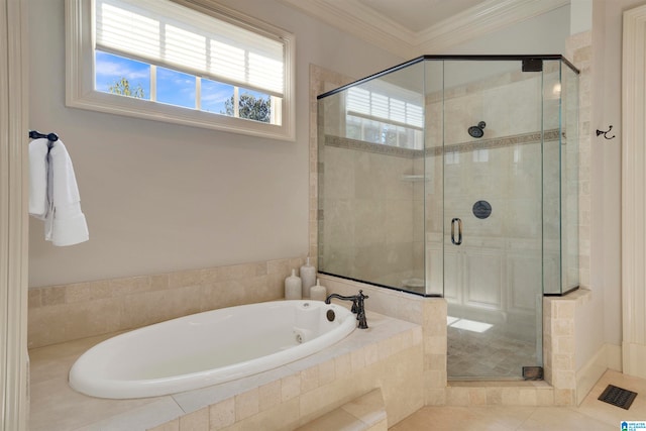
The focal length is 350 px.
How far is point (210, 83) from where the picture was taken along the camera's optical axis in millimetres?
2352

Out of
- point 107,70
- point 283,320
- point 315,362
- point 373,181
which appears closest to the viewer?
point 315,362

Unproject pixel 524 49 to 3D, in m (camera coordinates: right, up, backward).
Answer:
(1.73, 1.42, -3.04)

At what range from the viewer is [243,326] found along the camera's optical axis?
223 cm

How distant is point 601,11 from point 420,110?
1518 millimetres

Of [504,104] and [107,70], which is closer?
[107,70]

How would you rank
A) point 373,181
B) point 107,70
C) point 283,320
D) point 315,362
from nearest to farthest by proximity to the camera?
point 315,362 → point 107,70 → point 283,320 → point 373,181

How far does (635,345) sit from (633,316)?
0.67 feet

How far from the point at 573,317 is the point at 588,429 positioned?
59cm

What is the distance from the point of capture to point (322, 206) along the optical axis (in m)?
2.94

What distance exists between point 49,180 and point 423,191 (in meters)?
2.05

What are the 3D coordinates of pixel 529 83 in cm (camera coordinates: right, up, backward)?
(140, 89, -239)

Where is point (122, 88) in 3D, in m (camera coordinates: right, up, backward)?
(-1.14, 0.73, -2.02)

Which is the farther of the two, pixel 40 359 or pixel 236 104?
pixel 236 104

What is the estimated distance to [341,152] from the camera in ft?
9.55

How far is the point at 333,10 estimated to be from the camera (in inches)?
116

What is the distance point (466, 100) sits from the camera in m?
2.82

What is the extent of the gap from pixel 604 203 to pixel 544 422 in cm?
160

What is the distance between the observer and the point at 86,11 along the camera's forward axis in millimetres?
1848

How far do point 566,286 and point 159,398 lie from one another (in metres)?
2.43

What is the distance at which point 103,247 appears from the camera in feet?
6.40

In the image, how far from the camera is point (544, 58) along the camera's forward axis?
2.22m

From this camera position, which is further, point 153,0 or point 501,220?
point 501,220
